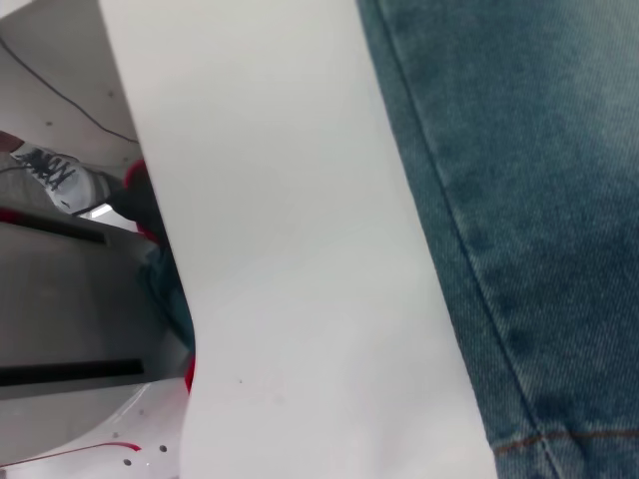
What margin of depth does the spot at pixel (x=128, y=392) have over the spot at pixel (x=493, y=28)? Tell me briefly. The spot at pixel (x=128, y=392) is farther by 34.4 centimeters.
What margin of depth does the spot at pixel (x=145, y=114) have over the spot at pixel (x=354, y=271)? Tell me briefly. The spot at pixel (x=145, y=114) is farther by 3.9 centimeters.
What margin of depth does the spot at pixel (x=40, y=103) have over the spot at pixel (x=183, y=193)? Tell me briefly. The spot at pixel (x=40, y=103) is farther by 47.3 centimeters.
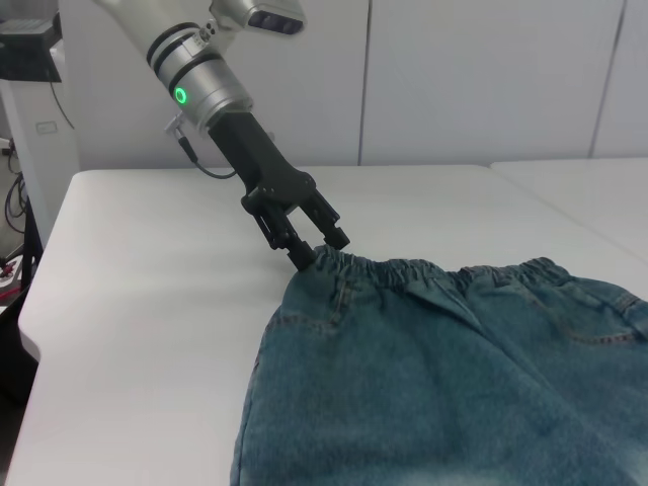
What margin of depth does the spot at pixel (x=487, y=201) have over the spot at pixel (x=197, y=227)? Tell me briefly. The spot at pixel (x=487, y=201) is farther by 11.8 centimeters.
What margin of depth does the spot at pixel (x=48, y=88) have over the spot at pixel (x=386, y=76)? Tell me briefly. The spot at pixel (x=48, y=88) is farther by 56.6 centimeters.
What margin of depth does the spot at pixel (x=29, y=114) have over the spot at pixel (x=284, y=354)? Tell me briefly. The spot at pixel (x=29, y=114) is farther by 101.2 centimeters.
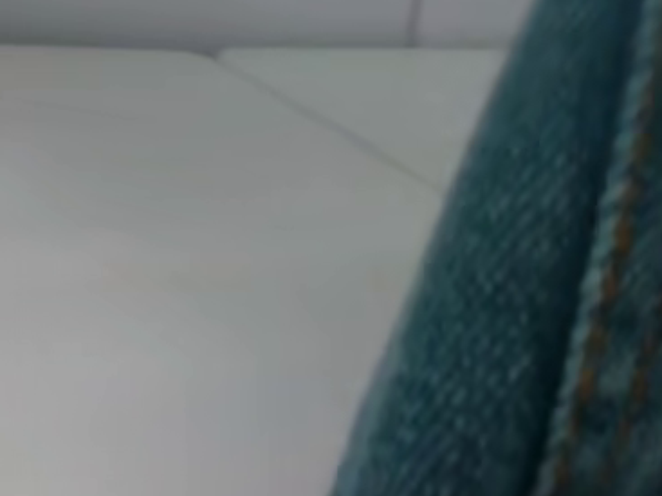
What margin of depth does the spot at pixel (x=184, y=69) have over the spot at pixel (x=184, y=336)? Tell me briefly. The spot at pixel (x=184, y=69) is farther by 32.9 centimeters.
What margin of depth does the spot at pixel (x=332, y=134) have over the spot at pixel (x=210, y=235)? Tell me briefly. The spot at pixel (x=332, y=134) is farther by 16.7 centimeters.
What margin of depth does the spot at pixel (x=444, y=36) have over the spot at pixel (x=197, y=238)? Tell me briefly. The spot at pixel (x=444, y=36) is farther by 40.5 centimeters.
